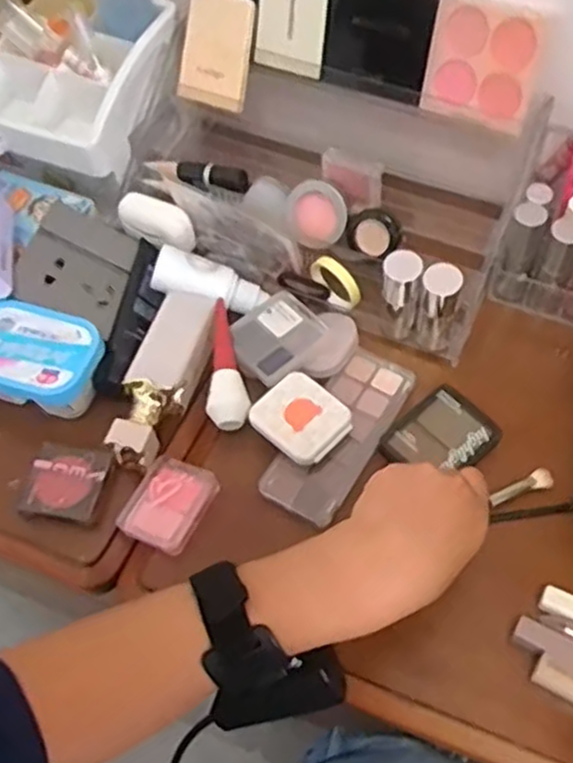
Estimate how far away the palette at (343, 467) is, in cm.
49.8
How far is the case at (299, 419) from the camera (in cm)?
48.8
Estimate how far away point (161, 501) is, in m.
0.462
